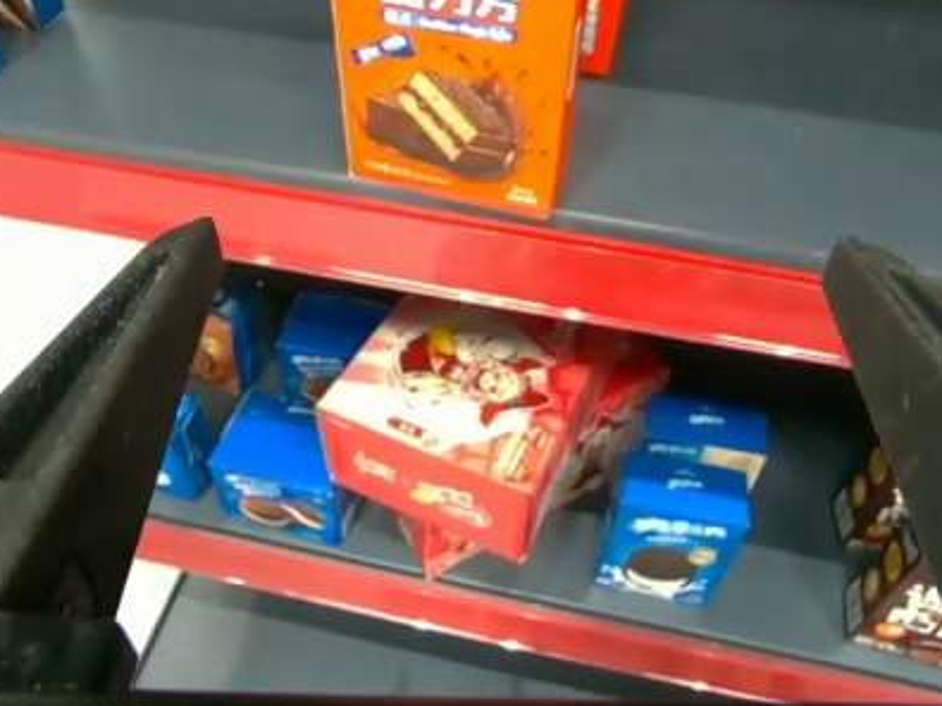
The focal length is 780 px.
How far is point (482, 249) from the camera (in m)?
0.36
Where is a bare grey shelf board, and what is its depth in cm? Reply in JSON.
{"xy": [797, 122], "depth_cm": 42.9}
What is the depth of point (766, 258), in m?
0.35
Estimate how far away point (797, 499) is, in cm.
73.3
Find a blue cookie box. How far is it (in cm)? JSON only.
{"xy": [680, 506], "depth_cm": 58.7}
